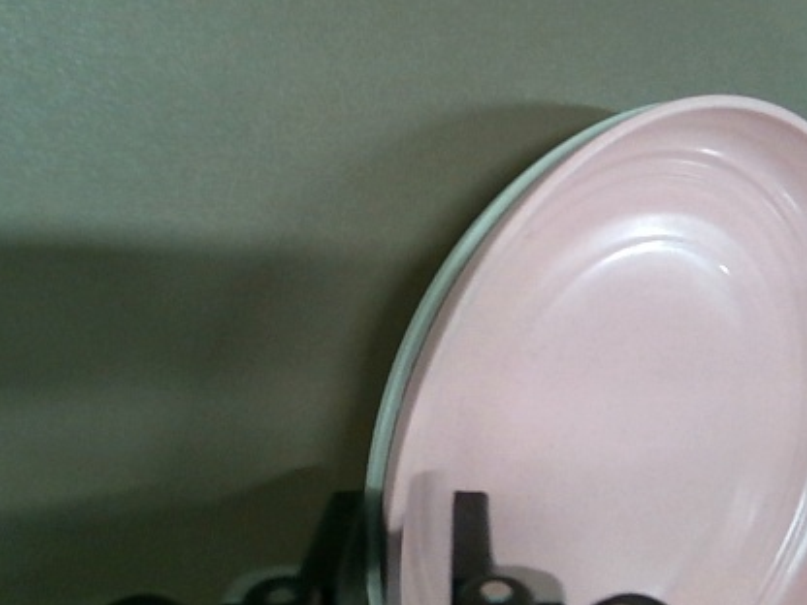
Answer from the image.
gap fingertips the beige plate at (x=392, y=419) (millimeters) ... 26
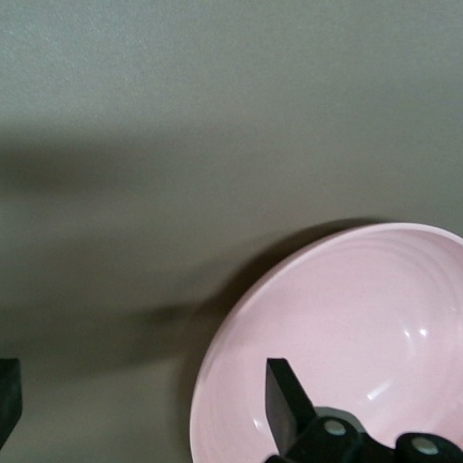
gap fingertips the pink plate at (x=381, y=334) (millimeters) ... 159
